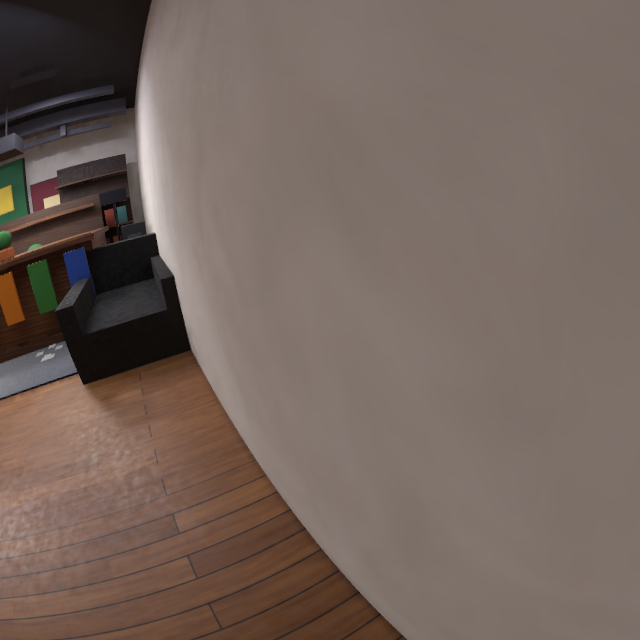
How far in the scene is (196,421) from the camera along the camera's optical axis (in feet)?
5.637

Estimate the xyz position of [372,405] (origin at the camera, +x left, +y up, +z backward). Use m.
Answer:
(-0.077, -0.125, -0.436)

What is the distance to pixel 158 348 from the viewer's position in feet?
7.799

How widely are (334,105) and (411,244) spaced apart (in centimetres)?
20.3

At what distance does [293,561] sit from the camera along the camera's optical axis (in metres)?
0.937

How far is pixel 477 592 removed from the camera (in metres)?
0.313

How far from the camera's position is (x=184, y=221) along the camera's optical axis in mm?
1327

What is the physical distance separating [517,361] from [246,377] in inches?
36.66

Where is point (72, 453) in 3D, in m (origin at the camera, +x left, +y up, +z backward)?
(1.536, -0.829, -1.366)

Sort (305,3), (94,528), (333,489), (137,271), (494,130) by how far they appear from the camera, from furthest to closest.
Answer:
(137,271) → (94,528) → (333,489) → (305,3) → (494,130)

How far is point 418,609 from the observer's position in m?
0.486

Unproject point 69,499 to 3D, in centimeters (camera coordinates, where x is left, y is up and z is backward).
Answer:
(132.8, -95.1, -106.3)

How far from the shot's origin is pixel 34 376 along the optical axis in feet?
6.864

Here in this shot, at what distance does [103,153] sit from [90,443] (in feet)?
19.579

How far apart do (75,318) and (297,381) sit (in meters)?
2.234

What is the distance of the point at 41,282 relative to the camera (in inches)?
94.81

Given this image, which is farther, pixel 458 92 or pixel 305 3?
pixel 305 3

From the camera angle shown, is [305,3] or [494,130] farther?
[305,3]

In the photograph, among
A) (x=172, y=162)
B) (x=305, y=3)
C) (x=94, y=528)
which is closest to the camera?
(x=305, y=3)

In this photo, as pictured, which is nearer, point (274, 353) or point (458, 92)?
point (458, 92)

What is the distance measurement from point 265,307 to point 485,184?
0.550m

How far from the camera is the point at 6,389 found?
1.856 m

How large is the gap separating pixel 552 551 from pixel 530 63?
0.460 meters
